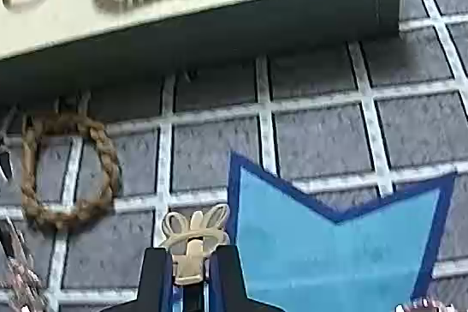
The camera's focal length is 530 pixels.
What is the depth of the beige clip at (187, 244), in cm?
14.3
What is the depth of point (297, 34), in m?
0.224
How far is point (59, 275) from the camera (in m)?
0.199
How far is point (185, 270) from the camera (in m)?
0.130
